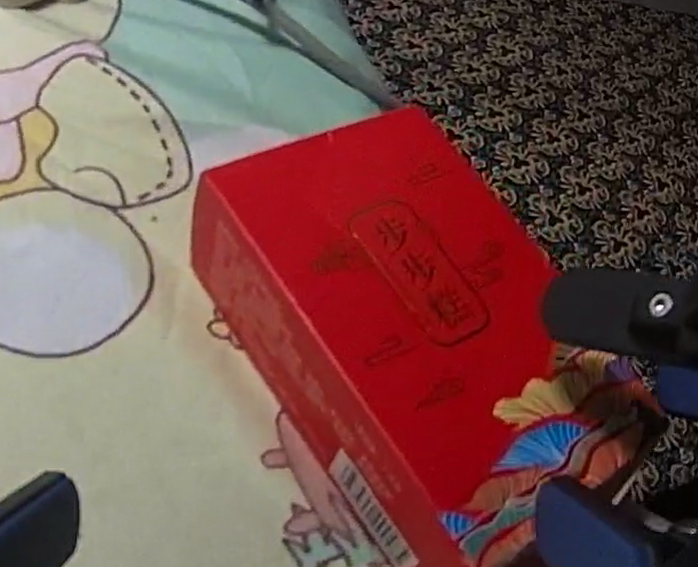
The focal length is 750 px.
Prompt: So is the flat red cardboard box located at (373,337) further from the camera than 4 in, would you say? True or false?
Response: true

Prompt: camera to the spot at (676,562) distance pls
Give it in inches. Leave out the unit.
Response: 3.3

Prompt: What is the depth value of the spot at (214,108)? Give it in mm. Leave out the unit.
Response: 266

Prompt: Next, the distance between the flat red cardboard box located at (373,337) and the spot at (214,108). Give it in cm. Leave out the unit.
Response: 13.0

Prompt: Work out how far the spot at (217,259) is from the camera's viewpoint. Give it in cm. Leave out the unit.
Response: 20.5

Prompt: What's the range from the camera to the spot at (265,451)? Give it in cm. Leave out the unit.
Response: 19.7

